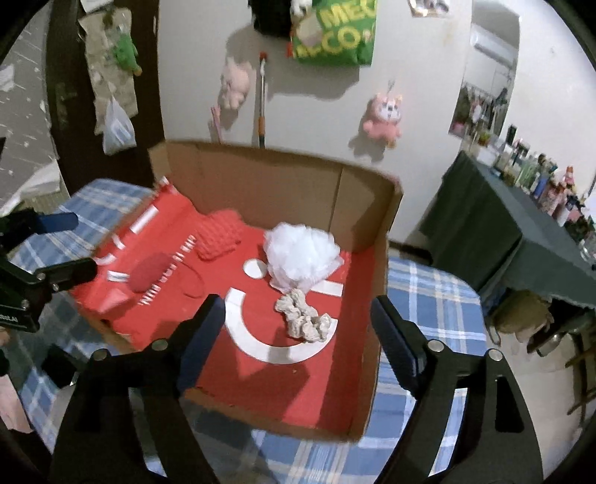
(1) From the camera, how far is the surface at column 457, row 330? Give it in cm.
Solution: Around 24.8 centimeters.
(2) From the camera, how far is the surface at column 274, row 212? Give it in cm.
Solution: Around 33.9 centimeters.
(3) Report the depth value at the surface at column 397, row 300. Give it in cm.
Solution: Around 28.9 centimeters.
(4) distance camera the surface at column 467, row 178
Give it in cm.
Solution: Around 77.7 centimeters.
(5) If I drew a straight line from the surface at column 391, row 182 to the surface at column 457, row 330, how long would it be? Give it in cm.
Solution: Around 22.9 centimeters.
